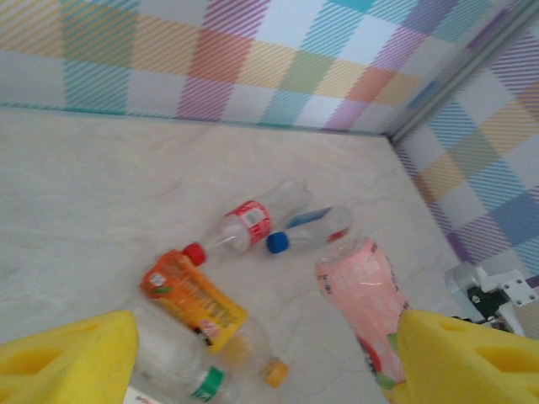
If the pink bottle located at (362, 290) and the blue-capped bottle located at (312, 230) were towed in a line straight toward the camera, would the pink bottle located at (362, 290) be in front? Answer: yes
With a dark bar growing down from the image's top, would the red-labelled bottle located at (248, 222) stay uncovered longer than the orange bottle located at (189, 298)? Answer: no
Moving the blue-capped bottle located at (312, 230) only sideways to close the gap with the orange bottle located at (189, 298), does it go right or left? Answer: left
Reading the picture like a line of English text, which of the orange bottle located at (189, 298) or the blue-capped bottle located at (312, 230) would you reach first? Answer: the orange bottle
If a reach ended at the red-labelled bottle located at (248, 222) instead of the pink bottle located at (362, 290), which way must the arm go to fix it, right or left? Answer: right
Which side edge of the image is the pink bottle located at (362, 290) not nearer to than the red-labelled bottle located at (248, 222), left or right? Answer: left
